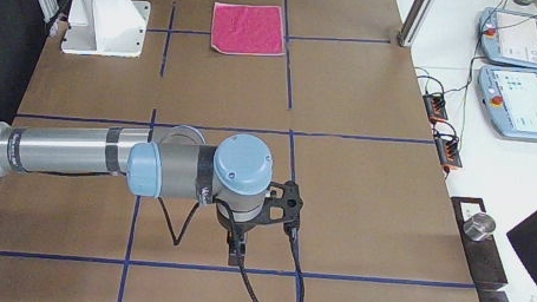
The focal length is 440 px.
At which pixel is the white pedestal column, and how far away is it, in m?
(102, 19), 1.362 m
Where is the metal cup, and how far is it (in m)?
(480, 227), 1.079 m
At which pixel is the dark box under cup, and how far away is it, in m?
(486, 264), 1.055 m
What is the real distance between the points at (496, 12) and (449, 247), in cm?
109.8
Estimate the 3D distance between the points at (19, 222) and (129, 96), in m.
0.468
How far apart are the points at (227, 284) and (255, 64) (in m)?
0.704
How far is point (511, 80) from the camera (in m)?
1.454
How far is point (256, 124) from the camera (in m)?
1.258
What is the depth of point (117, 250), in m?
1.036
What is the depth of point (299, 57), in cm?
140.7
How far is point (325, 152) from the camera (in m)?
1.199
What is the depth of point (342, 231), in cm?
106.3
